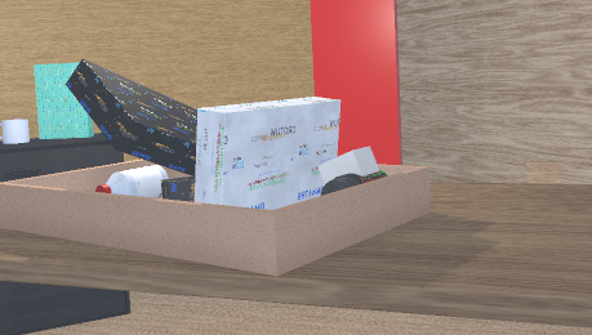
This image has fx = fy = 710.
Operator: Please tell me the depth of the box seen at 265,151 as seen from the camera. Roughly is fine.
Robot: Roughly 105 cm.
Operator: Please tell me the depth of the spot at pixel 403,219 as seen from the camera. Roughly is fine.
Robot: Roughly 107 cm.
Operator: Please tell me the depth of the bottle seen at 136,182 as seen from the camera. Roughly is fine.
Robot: Roughly 130 cm.
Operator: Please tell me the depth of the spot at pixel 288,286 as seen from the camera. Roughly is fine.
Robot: Roughly 82 cm.
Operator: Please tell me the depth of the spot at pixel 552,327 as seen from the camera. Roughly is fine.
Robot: Roughly 244 cm.
